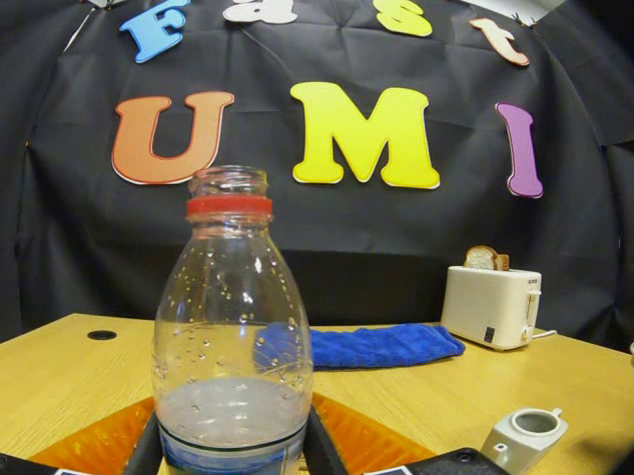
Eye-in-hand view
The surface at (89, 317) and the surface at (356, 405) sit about 54.3 centimeters from each other.
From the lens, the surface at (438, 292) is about 68.2 centimeters away.
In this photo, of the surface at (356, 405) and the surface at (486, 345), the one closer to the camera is the surface at (356, 405).
